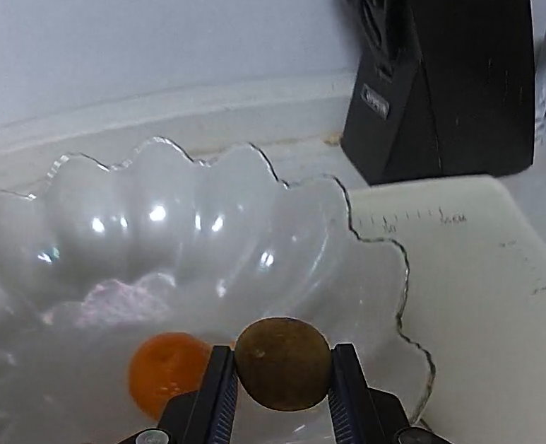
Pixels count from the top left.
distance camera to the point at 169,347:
19.1 centimetres
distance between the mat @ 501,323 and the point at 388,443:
21.4 centimetres
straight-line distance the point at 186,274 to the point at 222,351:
16.1 centimetres
